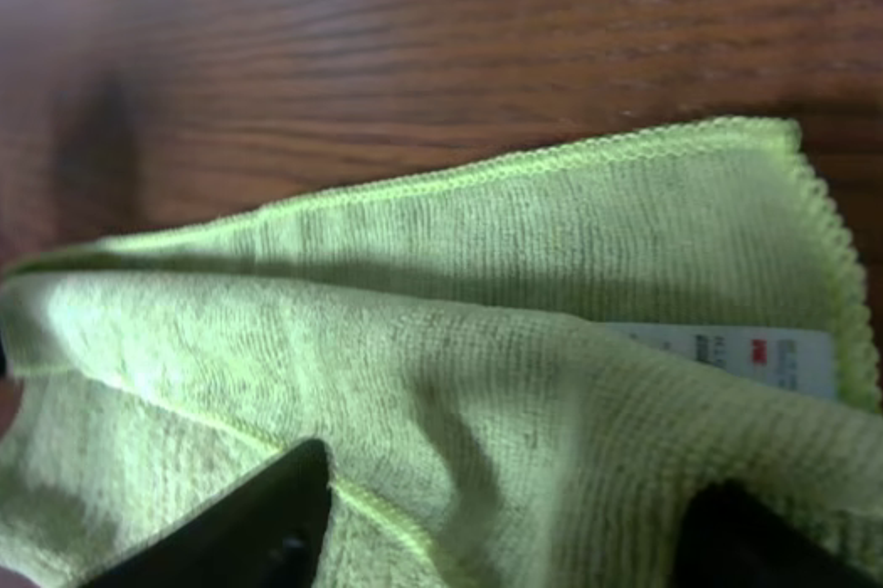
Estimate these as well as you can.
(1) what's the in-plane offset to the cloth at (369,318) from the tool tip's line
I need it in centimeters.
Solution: Left by 2.5cm; up by 1.8cm
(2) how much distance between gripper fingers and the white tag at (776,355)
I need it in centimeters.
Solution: 5.1cm
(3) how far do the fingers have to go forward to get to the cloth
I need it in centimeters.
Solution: 2.6cm
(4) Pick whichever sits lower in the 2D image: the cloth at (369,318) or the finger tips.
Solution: The finger tips
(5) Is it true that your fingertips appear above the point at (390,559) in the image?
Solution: Yes
